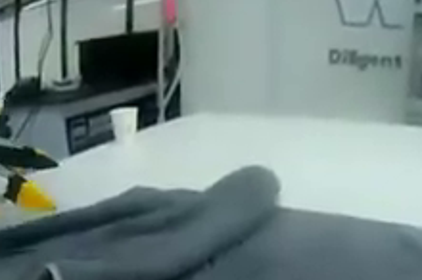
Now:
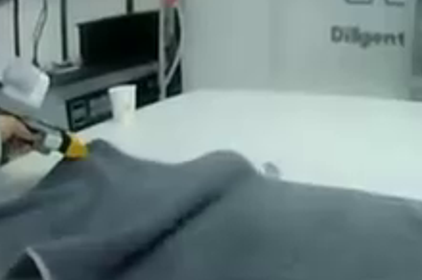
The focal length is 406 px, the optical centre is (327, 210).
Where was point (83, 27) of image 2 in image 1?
[83, 45]
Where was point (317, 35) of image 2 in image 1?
[315, 57]
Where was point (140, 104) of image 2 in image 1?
[141, 126]
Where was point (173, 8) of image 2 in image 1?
[173, 29]
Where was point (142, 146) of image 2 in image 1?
[145, 171]
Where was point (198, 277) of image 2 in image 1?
out of view
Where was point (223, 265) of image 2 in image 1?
out of view
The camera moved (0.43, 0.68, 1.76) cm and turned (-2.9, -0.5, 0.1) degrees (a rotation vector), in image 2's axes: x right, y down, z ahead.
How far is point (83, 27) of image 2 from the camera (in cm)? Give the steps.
Match in image 1: (83, 45)
Lens distortion: too large to triangulate
Depth ≈ 295.2 cm
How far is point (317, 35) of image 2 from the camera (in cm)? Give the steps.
Match in image 1: (315, 57)
Lens distortion: too large to triangulate
Depth ≈ 270.9 cm
